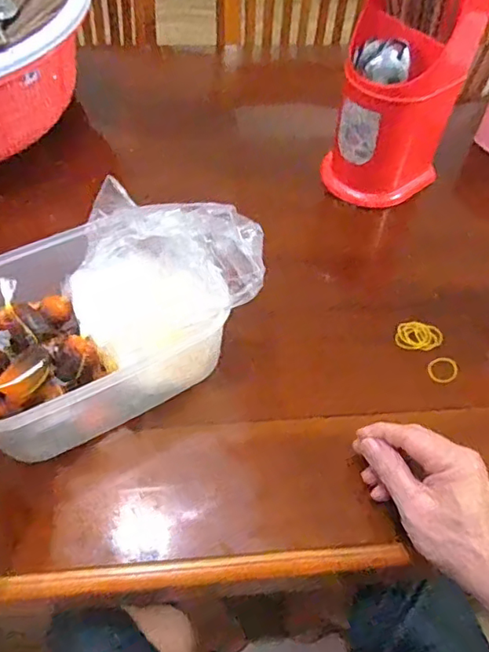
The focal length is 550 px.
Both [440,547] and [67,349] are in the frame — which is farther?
[67,349]

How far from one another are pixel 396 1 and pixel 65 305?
43.7 cm

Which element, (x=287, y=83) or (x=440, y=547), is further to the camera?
(x=287, y=83)

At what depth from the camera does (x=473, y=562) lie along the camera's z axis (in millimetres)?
377

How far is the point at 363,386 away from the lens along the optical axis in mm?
987

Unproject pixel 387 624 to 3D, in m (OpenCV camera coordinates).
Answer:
(0.153, 0.320, 0.588)

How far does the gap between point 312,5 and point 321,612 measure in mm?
1097

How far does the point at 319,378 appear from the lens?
102.2 cm

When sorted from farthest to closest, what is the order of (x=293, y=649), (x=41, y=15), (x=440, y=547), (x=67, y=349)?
(x=293, y=649) → (x=41, y=15) → (x=67, y=349) → (x=440, y=547)

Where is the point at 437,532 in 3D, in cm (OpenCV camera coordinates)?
(13.7, 14.6, 38.7)

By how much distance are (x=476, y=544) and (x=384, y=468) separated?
0.080 metres

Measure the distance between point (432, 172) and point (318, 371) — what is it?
1.483ft

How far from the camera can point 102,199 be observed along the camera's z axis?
47.7cm

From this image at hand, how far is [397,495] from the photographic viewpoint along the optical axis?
1.345 feet

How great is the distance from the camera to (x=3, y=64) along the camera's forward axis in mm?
537

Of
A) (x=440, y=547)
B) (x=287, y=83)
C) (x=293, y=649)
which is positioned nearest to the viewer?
(x=440, y=547)

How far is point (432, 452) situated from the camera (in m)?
0.411

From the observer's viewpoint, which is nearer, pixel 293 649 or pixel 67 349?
pixel 67 349

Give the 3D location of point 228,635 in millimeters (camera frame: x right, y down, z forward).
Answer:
(-29, 557, 995)

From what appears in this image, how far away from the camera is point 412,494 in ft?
1.319

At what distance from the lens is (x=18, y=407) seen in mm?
421

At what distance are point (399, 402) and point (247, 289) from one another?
622 millimetres

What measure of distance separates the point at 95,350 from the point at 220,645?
0.767m
